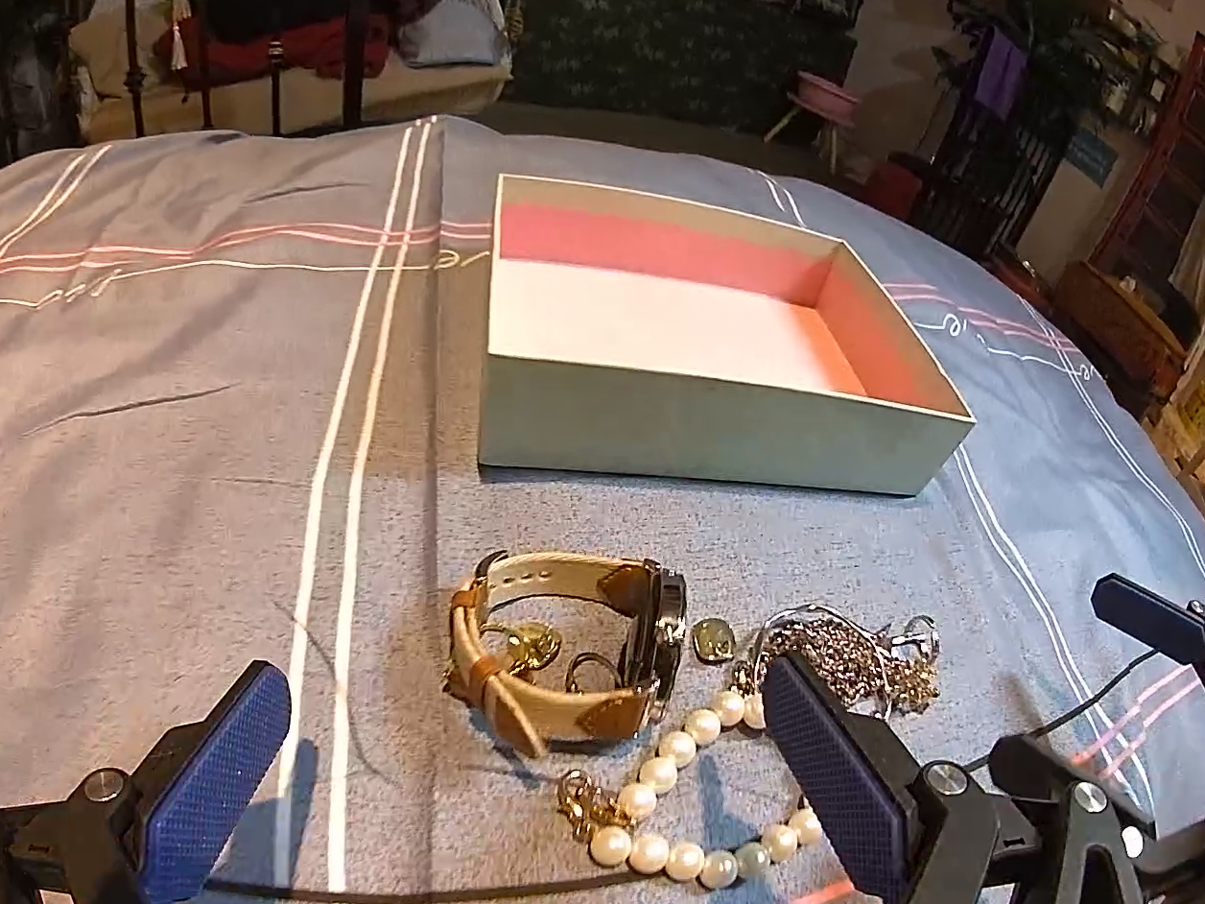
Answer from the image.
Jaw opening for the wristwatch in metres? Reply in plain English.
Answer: It's about 0.055 m across.
